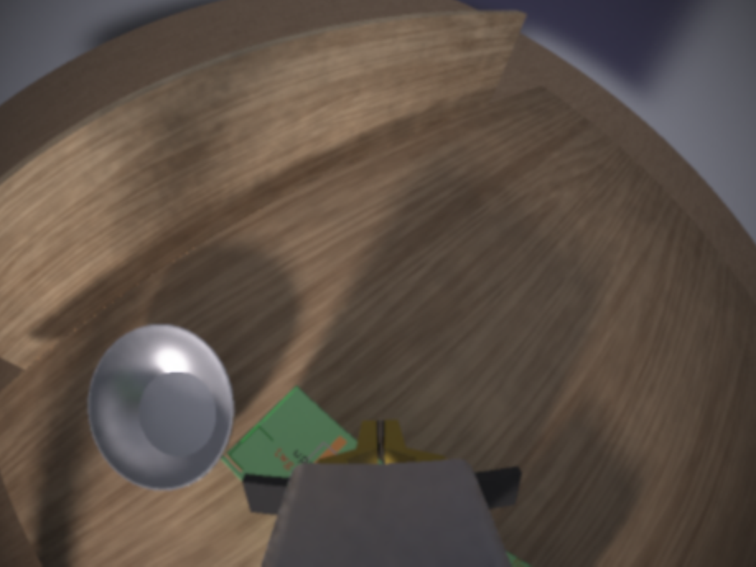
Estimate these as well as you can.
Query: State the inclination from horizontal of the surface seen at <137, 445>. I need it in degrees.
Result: approximately 46°
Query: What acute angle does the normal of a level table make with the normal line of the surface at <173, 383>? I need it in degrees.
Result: approximately 0°
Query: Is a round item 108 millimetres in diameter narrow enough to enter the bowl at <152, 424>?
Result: yes
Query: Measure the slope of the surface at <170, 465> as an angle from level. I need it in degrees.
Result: approximately 46°
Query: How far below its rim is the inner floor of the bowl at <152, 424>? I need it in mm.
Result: approximately 56 millimetres
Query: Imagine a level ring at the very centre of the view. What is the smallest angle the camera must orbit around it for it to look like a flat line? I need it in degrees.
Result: approximately 61°
